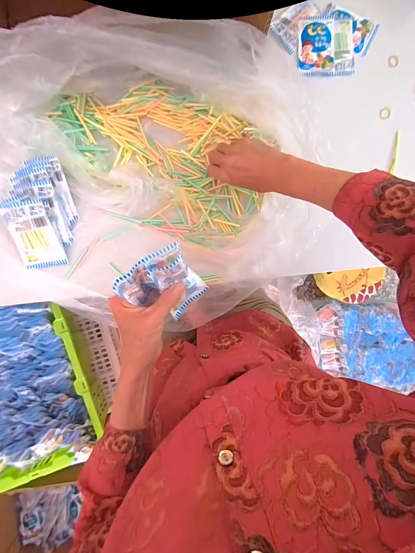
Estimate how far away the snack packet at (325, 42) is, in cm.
47.6
